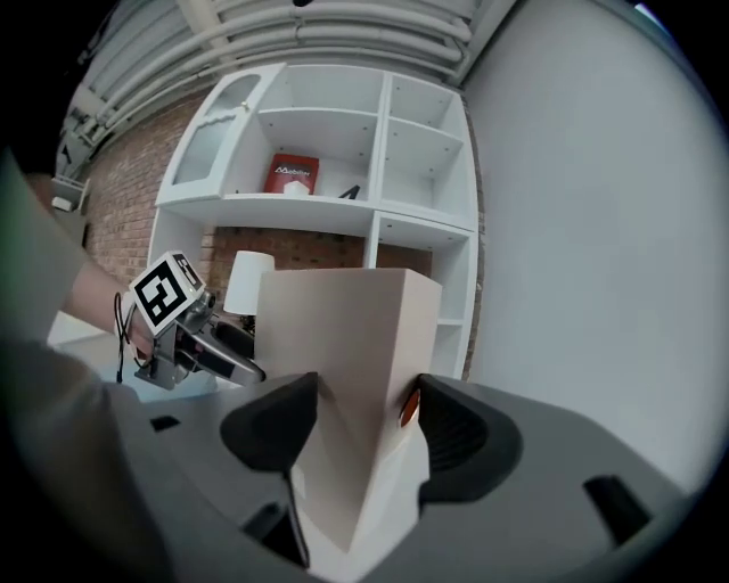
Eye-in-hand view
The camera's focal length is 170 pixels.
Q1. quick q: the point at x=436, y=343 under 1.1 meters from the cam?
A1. yes

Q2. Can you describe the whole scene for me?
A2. A gripper holds a pale, box-like object in front of a tall white shelving unit set against a brick wall. On the left, someone's arm is next to a second gripper with a black-and-white square pattern on a white cube. White pipes run along the ceiling, and a plain pale wall is on the right.

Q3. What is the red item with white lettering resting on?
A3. It is resting on a shelf of the white cabinet.

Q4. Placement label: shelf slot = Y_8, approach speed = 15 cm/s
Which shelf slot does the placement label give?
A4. The label gives shelf slot Y_8.

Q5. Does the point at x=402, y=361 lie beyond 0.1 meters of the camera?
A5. no

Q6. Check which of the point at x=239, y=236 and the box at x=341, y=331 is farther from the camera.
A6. the point at x=239, y=236

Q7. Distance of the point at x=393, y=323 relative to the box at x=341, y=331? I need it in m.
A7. 0.032 meters

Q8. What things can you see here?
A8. I can see a white shelving unit, a red item with white lettering, a white lampshade-like object, a pale box-like object, two grippers, a person's arm, a brick wall and ceiling pipes.

